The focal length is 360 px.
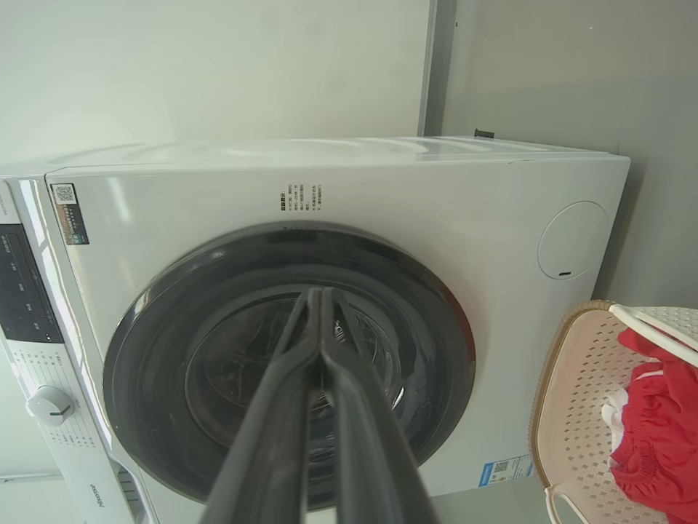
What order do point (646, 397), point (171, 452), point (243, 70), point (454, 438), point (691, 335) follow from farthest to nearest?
point (243, 70), point (454, 438), point (171, 452), point (646, 397), point (691, 335)

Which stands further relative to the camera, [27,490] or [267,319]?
[27,490]

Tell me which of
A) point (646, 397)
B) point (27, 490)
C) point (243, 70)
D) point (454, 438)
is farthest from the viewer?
point (27, 490)

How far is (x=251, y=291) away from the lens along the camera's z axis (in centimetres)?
44.3

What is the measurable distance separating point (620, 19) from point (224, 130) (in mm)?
852

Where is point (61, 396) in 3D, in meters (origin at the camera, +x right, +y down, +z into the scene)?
(-0.429, 0.199, 0.495)

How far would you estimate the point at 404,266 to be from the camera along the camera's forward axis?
17.54 inches

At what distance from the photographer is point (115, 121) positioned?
92.8cm

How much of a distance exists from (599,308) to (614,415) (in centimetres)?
21.6

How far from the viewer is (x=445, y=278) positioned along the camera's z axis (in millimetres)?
488

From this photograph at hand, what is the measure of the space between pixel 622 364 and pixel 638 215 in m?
0.206

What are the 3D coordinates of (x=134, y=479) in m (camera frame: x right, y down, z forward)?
(-0.355, 0.360, 0.546)

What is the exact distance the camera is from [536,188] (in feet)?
1.532

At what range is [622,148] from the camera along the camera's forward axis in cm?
52.4

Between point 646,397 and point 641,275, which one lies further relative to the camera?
point 641,275

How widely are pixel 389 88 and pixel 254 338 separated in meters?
0.806

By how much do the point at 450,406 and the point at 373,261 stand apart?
263 mm

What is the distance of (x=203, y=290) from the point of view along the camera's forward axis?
1.385 ft

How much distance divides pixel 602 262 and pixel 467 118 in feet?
1.807

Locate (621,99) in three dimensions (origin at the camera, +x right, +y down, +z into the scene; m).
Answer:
(0.391, -0.233, 0.527)

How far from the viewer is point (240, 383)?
1.742ft

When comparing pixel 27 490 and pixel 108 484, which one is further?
pixel 27 490

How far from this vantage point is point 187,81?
3.029ft
